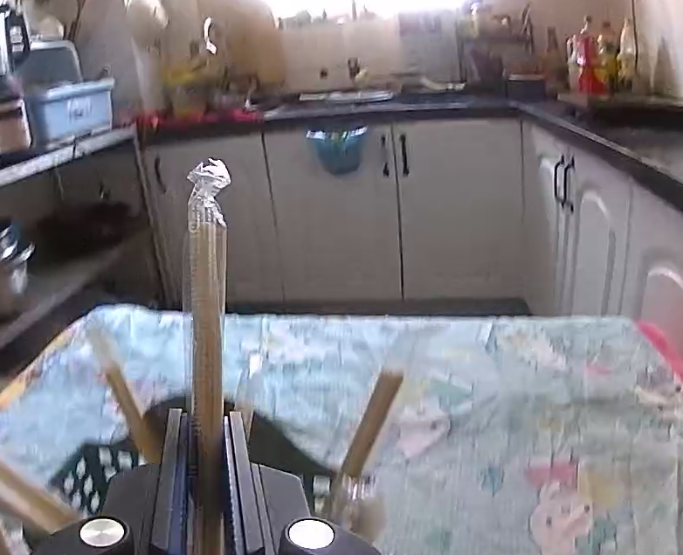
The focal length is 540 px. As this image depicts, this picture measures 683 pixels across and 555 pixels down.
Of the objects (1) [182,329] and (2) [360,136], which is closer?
(1) [182,329]

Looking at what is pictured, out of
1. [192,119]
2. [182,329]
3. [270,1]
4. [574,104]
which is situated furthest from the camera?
[270,1]

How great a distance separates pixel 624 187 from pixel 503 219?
83.5 cm

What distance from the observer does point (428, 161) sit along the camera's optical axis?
1619mm

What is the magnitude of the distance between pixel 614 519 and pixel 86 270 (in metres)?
1.422

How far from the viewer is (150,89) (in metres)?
1.947

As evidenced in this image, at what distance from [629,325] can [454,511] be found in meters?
0.370

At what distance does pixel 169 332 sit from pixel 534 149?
3.901 feet

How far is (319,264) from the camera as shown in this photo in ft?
5.899

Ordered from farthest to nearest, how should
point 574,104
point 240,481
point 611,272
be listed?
point 574,104 → point 611,272 → point 240,481

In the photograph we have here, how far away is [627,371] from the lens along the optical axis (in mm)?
507

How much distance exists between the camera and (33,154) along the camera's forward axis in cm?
115.6

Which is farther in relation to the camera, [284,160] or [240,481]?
[284,160]

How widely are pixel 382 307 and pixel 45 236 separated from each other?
1150 millimetres

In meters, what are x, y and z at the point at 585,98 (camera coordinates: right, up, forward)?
(0.601, 0.412, 1.131)

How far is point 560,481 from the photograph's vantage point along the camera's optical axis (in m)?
0.388

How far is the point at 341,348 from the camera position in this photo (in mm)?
605

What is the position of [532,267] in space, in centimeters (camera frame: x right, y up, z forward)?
(60.1, 3.5, 160.0)

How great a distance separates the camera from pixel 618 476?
380 mm

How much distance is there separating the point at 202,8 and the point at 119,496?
7.491 ft

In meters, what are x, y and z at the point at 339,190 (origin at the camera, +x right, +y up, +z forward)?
(-0.002, 0.272, 1.688)

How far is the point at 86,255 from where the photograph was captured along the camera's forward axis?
59.11 inches

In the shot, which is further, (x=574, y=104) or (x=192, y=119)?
(x=192, y=119)
